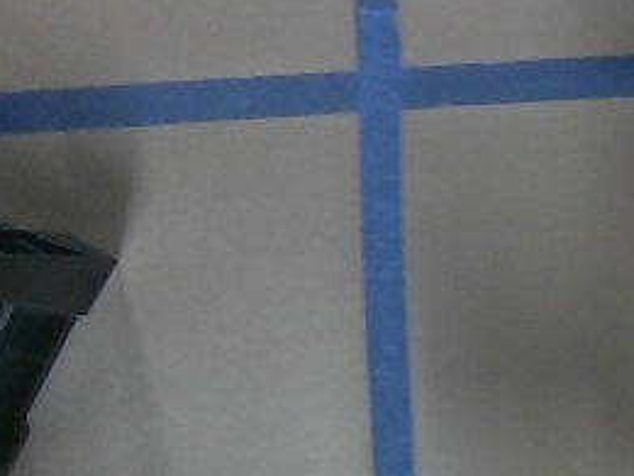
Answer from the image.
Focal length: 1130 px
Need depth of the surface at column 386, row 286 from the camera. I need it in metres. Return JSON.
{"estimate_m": 0.272}
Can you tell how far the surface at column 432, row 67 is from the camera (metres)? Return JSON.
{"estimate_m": 0.272}
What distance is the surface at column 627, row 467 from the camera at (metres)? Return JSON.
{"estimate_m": 0.261}
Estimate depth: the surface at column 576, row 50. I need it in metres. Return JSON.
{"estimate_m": 0.267}
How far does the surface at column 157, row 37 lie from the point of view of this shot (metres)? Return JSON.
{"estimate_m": 0.282}
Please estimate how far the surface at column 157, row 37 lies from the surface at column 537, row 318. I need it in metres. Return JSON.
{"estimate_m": 0.111}
